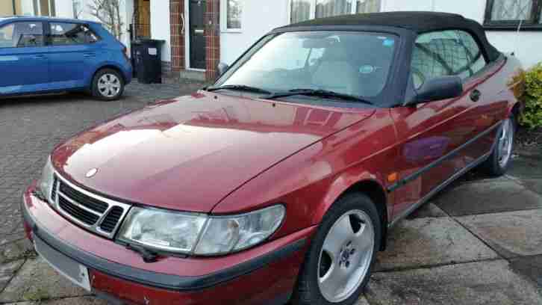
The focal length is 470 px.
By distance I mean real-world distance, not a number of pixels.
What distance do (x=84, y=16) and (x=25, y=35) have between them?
7214 millimetres

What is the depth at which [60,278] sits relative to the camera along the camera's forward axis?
9.60 feet

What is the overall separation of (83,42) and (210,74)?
3247mm

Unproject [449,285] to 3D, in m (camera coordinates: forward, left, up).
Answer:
(2.84, -1.09, -0.81)

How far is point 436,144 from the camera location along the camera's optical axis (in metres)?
3.21

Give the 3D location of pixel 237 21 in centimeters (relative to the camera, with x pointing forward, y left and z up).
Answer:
(1091, 79, 306)

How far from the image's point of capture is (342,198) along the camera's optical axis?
2377 mm

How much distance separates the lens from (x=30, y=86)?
827 cm

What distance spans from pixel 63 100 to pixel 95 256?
313 inches

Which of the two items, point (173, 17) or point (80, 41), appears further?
point (173, 17)

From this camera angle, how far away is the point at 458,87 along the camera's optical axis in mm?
2971

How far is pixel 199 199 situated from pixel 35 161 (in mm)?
4001

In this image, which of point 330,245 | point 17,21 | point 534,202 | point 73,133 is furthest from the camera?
point 17,21

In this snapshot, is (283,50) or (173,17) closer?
(283,50)

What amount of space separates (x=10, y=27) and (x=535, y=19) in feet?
27.2

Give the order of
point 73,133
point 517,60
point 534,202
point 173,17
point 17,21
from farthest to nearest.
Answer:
point 173,17 → point 17,21 → point 73,133 → point 517,60 → point 534,202

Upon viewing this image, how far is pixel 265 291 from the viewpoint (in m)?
2.03

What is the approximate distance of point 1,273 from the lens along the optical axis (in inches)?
118

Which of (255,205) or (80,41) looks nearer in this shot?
(255,205)

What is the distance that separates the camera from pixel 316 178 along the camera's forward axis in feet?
7.22

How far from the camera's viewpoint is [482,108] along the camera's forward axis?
3.80 metres

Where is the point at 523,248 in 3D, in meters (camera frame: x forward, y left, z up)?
(3.31, -1.80, -0.68)

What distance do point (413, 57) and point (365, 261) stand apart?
4.67 feet
